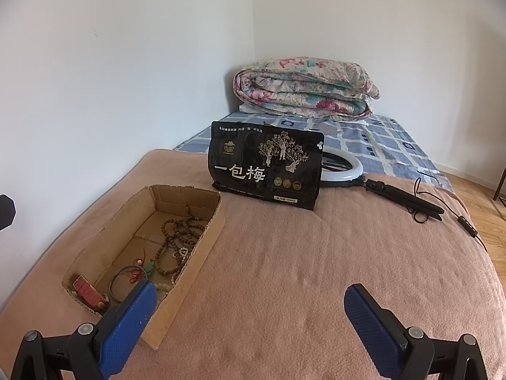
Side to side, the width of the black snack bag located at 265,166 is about 0.150 metres.
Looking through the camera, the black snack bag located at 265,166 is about 0.444 metres away.
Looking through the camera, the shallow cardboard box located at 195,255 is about 0.289 metres away.
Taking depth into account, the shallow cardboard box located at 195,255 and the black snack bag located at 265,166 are 0.238 metres apart.
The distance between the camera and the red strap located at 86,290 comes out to 0.232 metres.
